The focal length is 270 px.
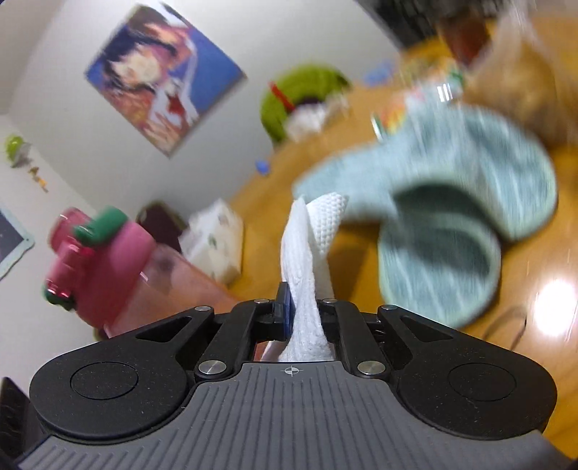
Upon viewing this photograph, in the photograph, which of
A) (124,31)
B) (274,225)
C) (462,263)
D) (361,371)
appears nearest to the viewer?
(361,371)

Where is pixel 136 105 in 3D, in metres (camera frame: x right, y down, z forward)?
(-1.031, -0.808, 1.397)

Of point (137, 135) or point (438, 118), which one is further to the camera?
point (137, 135)

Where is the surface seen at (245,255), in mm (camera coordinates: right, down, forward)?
(-76, 39, 407)

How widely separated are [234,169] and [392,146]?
155.8 centimetres

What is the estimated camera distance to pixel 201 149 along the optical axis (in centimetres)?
160.0

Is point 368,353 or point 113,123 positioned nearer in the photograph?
point 368,353

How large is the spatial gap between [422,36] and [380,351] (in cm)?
411.2

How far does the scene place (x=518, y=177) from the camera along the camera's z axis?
0.424 ft

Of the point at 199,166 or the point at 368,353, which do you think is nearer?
the point at 368,353

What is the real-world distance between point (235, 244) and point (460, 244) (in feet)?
1.121

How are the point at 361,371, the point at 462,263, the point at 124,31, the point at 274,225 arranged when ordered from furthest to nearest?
the point at 124,31 > the point at 274,225 > the point at 462,263 > the point at 361,371

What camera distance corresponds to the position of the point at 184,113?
147.6 cm

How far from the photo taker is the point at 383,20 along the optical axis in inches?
105.66

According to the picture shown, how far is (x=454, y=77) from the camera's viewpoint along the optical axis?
10.51 inches

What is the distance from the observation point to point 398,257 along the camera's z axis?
172mm

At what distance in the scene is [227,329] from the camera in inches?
3.00

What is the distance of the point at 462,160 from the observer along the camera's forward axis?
0.382 feet

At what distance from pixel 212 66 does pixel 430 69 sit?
1.445 metres

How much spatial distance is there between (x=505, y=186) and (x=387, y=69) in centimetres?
51.4

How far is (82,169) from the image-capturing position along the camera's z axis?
152.4 centimetres

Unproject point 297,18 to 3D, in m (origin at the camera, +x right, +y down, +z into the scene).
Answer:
(0.014, -1.296, 1.283)

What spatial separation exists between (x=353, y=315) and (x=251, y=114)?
1652mm
